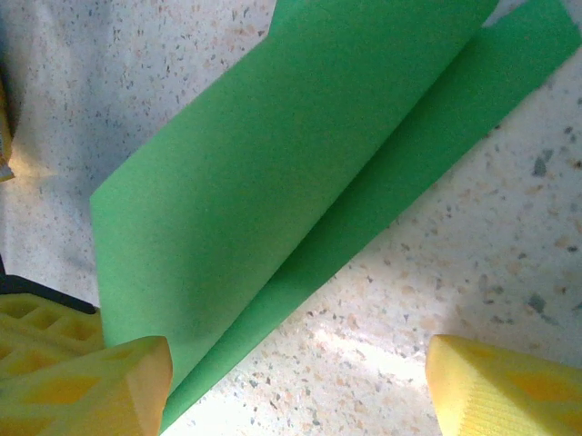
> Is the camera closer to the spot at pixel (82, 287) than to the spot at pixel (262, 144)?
Nope.
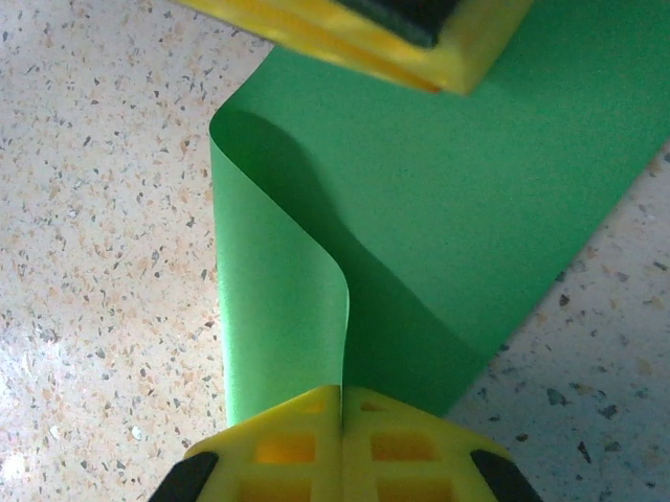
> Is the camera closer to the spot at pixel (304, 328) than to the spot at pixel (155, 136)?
Yep.
